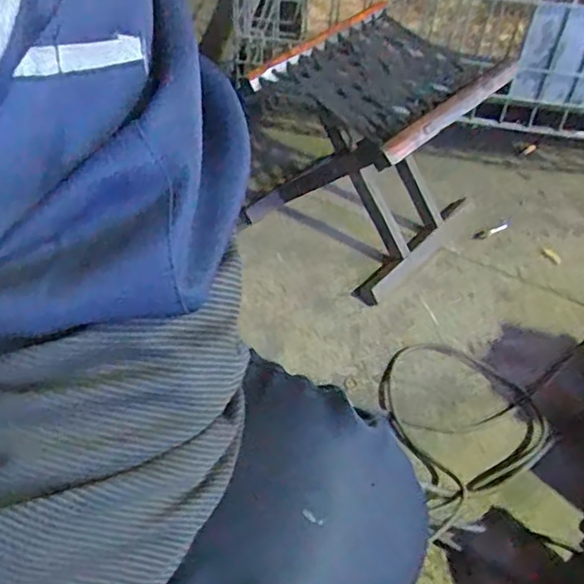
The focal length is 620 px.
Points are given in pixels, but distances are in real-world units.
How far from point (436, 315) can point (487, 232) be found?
19.4 centimetres

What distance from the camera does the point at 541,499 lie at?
0.733 meters

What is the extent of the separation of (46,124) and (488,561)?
695mm

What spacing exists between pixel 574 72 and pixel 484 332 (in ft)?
1.573

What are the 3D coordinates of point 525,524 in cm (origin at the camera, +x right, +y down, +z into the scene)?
(27.2, 27.1, 72.7)

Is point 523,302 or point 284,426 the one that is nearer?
point 284,426

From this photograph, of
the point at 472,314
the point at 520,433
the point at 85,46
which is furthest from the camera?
the point at 472,314

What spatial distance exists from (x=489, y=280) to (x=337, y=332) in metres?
0.261

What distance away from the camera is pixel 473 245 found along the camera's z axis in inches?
40.75

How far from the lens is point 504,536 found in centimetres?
71.8

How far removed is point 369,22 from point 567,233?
0.477 m

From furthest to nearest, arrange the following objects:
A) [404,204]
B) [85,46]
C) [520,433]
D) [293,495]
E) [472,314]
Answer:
[404,204]
[472,314]
[520,433]
[293,495]
[85,46]

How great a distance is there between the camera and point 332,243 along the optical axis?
1005mm

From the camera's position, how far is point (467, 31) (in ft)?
4.049

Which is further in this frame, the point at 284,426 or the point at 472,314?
the point at 472,314

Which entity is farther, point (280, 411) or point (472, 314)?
point (472, 314)

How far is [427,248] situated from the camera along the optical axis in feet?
3.397

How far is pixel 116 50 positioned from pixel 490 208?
100.7 centimetres

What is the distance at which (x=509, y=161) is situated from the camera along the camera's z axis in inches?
47.77

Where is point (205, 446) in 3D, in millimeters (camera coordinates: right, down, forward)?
(-32, 57, 230)

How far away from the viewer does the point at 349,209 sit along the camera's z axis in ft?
3.369

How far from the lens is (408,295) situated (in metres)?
0.959

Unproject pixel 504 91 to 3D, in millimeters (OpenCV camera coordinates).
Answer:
(353, -332, 1032)
